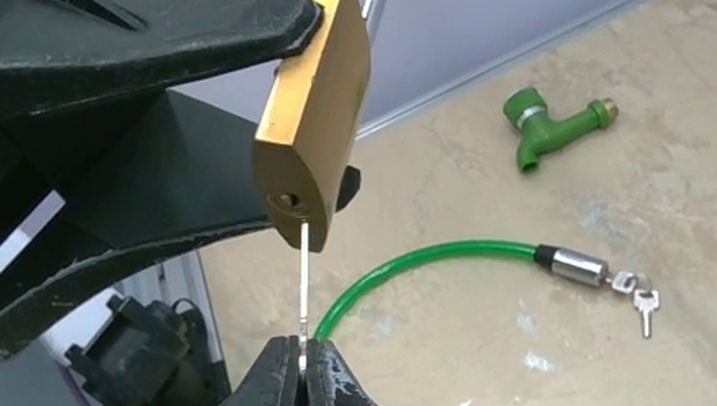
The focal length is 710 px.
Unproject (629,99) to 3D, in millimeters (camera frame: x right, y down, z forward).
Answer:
(261, -100, 709)

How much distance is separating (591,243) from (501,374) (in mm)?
142

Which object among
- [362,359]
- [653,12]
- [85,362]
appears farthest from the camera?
[653,12]

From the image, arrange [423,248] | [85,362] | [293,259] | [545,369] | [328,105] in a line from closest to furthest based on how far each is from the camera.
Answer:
1. [328,105]
2. [85,362]
3. [545,369]
4. [423,248]
5. [293,259]

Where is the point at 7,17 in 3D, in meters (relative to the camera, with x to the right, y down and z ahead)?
(-0.081, -0.043, 0.160)

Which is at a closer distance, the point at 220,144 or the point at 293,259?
the point at 220,144

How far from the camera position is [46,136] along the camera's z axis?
0.199m

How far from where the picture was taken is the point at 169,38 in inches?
5.82

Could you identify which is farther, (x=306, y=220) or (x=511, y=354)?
(x=511, y=354)

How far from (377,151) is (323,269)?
0.508 ft

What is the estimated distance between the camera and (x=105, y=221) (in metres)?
0.205

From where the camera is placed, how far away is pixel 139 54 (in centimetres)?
14.6

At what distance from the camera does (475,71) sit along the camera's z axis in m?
0.836

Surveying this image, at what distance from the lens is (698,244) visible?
1.924ft

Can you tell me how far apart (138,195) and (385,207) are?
0.518m

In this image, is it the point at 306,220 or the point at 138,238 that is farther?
the point at 138,238

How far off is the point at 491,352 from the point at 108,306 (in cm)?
30.7

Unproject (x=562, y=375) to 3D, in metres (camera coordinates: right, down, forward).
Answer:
(0.156, 0.133, 0.550)

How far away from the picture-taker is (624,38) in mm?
765

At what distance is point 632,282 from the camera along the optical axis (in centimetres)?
57.9

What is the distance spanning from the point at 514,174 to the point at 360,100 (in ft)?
1.772

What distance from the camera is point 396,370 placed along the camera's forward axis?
1.955ft

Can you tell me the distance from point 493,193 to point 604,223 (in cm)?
10.6
